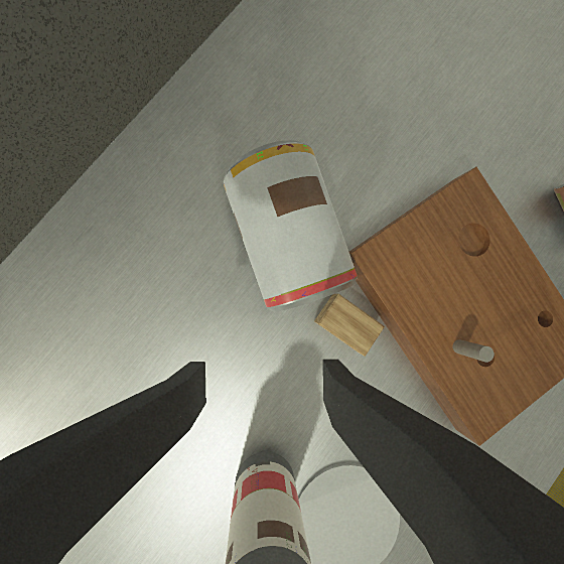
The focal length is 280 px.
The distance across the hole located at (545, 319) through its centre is 15 mm.
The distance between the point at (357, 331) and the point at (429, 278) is 76 mm.
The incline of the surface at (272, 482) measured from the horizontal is 90 deg.
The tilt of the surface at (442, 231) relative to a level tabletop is 0 deg.
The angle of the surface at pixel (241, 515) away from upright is 1 deg.
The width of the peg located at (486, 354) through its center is 12 mm.
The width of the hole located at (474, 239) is 29 mm.
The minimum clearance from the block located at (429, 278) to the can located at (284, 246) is 7 mm.
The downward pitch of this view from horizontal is 85 deg.
